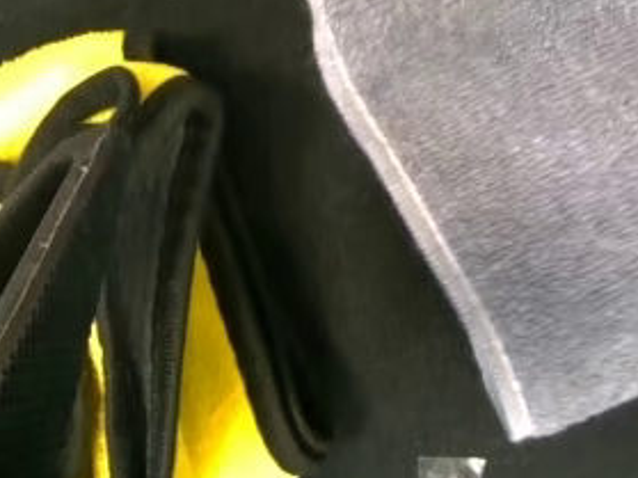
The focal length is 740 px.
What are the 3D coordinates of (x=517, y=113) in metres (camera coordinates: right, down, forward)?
(0.055, -0.035, 0.199)

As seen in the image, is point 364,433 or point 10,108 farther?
point 364,433

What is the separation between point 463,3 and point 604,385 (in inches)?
4.54

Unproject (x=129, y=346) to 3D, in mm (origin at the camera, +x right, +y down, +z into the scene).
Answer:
(-43, 24, 171)

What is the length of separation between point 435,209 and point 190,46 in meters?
0.087

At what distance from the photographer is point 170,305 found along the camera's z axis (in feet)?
0.574

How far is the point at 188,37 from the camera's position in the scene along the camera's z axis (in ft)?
0.711

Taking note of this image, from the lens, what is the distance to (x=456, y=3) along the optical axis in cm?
19.2

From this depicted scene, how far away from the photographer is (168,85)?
16.9 centimetres

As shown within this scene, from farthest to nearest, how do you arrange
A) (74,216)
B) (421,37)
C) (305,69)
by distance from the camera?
(305,69) > (421,37) > (74,216)

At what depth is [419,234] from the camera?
21.1 cm

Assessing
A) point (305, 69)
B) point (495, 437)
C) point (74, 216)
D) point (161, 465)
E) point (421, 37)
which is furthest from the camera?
point (495, 437)

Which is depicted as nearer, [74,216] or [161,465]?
[74,216]

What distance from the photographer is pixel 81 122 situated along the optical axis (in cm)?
16.7

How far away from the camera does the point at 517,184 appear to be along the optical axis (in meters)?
0.204

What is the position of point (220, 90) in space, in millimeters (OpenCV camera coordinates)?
(-29, -45, 219)

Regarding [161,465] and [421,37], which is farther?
[421,37]

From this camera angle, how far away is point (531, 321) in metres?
0.209

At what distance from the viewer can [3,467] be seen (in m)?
0.081

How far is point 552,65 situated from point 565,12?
0.046 ft

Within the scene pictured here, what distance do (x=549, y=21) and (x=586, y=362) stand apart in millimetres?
96

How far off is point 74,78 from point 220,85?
0.161ft

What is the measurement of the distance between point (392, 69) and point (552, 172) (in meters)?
0.052
